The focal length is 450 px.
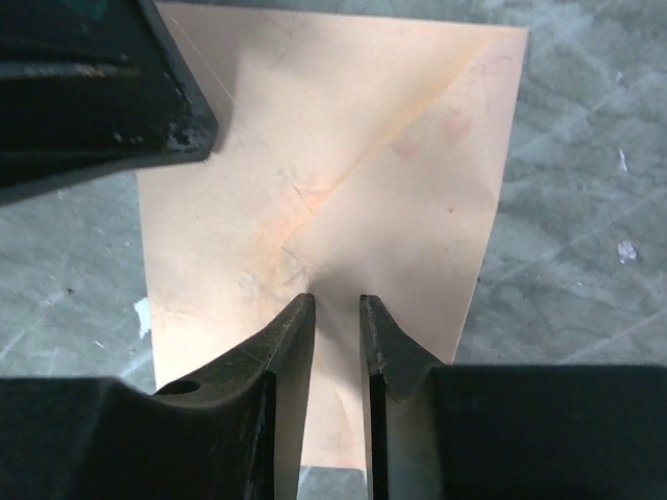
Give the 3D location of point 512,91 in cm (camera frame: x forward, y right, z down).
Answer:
(12.6, 5.1, -4.5)

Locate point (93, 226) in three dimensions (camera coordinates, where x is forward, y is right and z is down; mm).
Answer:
(151, -78, -8)

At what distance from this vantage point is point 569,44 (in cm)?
12.1

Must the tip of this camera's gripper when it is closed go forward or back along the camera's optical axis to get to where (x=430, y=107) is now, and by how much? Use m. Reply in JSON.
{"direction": "back", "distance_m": 0.020}

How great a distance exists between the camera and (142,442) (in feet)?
0.137

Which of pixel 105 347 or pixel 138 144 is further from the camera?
pixel 105 347

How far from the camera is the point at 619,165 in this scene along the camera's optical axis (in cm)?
13.2

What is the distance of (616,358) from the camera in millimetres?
155

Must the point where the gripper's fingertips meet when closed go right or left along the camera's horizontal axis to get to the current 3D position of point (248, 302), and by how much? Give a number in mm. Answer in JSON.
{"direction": "left", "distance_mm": 30}

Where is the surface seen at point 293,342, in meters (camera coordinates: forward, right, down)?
(0.108, -0.009, 0.022)

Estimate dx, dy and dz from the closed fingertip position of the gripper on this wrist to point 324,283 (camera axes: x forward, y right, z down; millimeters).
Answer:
(2, -4, -7)

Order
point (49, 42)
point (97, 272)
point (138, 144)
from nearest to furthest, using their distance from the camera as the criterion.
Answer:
point (49, 42)
point (138, 144)
point (97, 272)

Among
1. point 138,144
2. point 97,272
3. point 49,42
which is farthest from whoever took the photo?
point 97,272

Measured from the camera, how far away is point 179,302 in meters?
0.158

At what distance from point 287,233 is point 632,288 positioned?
0.116 meters

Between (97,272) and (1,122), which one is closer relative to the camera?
(1,122)

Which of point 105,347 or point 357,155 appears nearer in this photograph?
point 357,155

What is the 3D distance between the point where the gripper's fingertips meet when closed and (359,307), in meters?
0.008

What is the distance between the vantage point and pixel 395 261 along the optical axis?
146 mm

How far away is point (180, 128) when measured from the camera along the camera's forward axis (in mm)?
117

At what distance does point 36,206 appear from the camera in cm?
15.0

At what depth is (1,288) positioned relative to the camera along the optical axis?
0.162 meters

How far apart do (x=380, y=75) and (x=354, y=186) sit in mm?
33

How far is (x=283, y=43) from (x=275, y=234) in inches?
2.24

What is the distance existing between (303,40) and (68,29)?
0.060 meters

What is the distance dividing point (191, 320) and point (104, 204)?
0.156 ft

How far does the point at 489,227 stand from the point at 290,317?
6.9 centimetres
